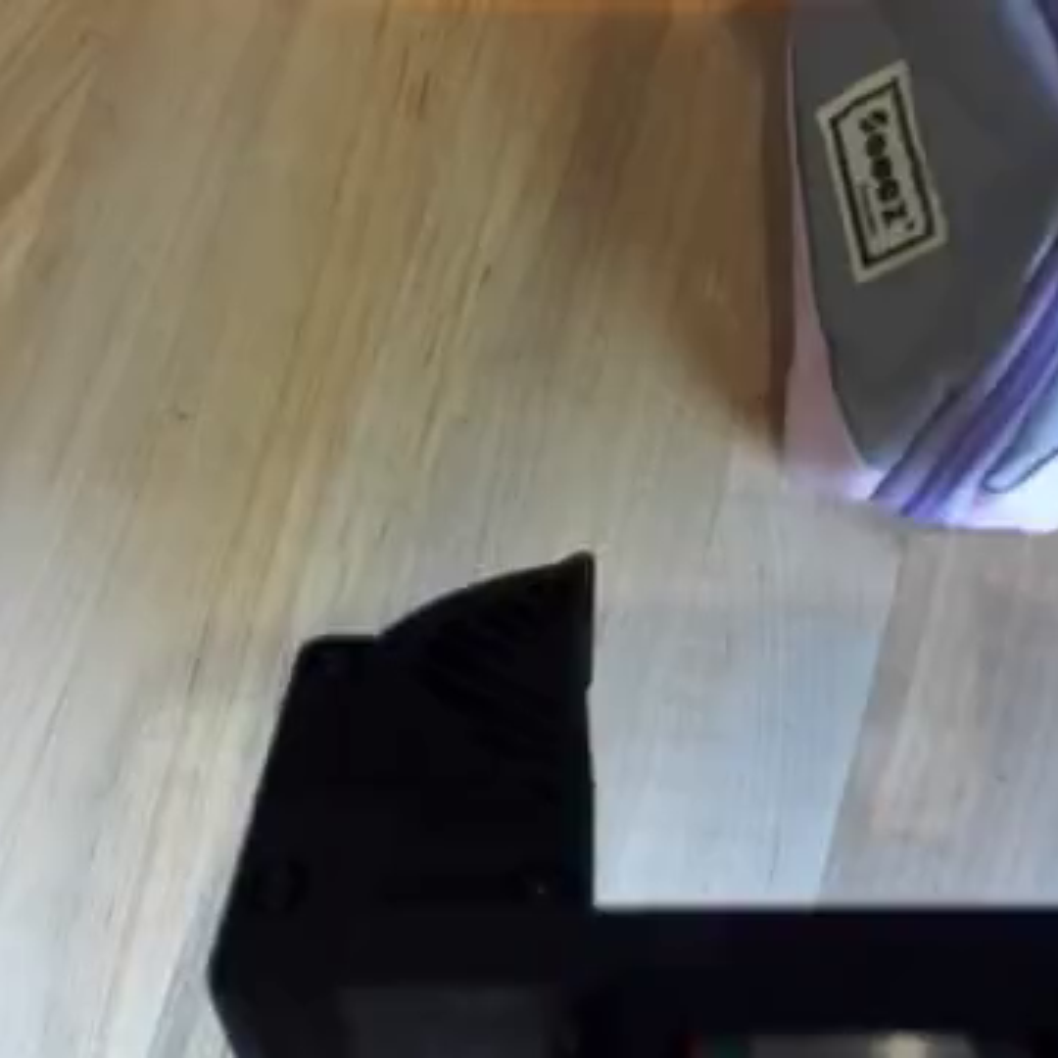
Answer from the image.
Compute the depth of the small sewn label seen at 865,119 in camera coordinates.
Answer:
Around 22.5 cm.
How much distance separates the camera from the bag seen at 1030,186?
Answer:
Around 19.3 cm.
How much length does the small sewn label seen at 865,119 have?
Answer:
Around 4.0 cm.
